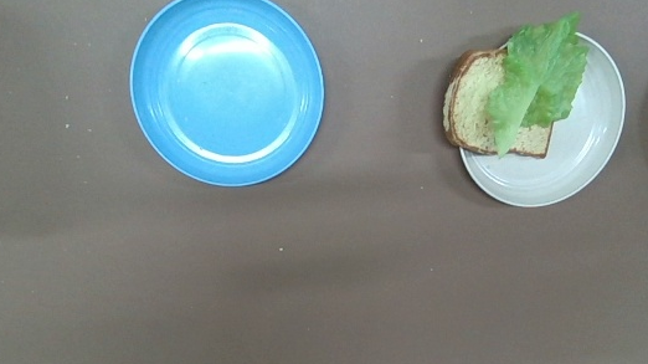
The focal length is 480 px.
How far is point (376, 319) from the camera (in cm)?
62.9
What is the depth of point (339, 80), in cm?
53.0
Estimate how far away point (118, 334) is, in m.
0.599
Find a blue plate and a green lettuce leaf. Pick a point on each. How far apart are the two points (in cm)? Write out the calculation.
Blue plate: pixel (229, 82), depth ≈ 51.3 cm
Green lettuce leaf: pixel (546, 56), depth ≈ 49.1 cm
Gap in the image plane ≈ 33.2 cm
Depth gap = 51.3 - 49.1 = 2.2 cm
Total distance = √(gap in the image plane² + depth gap²) = √(33.2² + 2.2²) = 33.3 cm
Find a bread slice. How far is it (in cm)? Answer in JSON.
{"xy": [477, 75], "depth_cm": 49.4}
